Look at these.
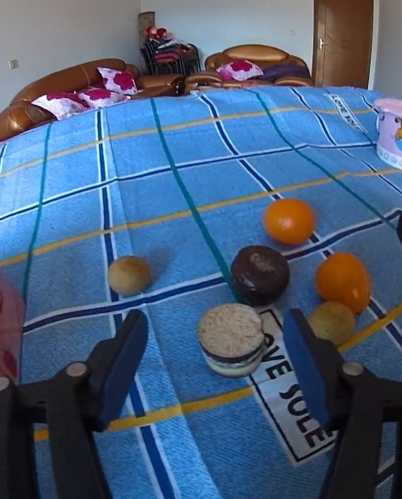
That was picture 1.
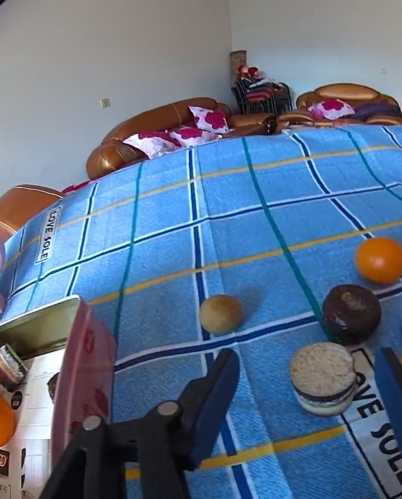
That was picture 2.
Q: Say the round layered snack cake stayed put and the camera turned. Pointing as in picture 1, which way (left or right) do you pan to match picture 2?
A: left
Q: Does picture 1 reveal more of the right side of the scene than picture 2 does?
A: yes
